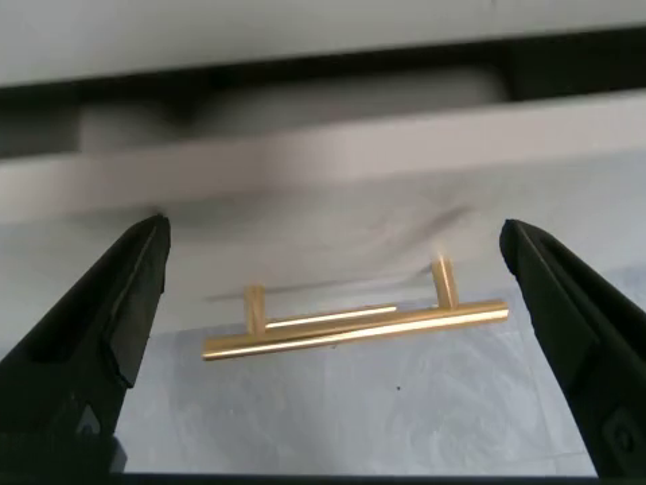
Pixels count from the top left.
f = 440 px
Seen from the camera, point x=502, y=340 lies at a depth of 27 inches.
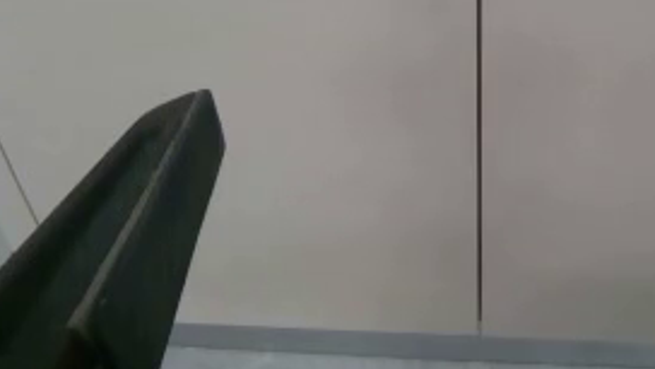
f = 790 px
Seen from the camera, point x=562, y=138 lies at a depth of 24 inches.
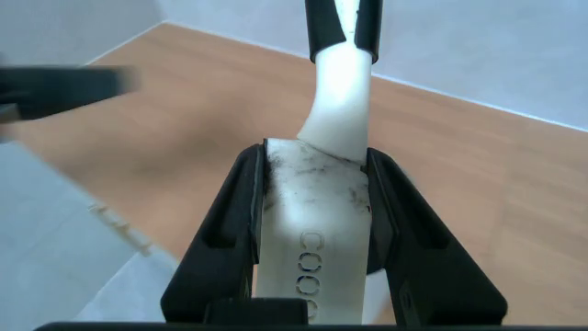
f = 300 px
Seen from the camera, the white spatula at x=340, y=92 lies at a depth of 5 inches.
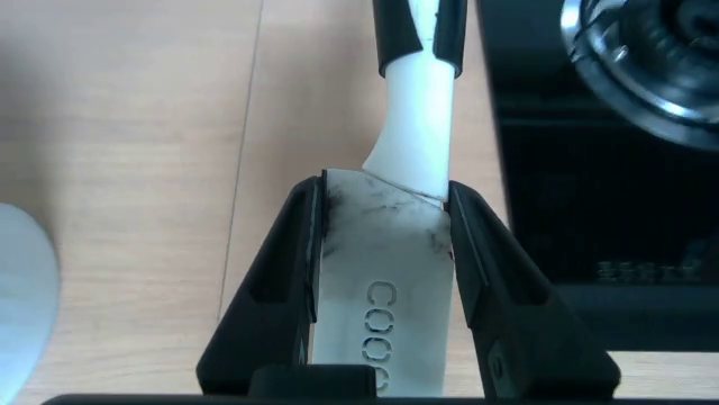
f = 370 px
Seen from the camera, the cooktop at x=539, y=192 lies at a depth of 11 inches.
